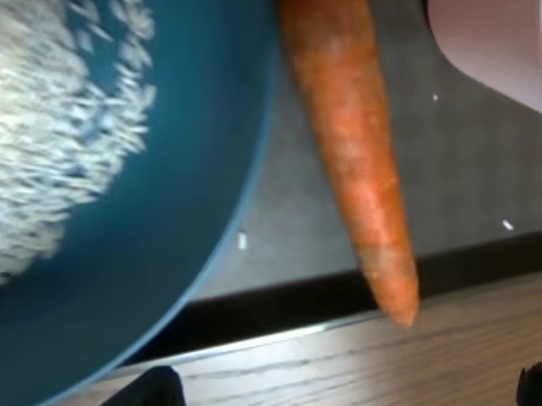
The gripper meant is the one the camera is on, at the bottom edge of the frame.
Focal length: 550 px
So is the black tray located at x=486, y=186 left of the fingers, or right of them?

Right

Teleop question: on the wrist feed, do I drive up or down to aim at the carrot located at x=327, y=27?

Up

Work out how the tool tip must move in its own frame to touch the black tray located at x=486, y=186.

Right: 5.5 cm, down: 2.3 cm, forward: 13.5 cm

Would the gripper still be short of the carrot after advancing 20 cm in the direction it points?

No

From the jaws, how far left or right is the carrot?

Left: 0.7 cm

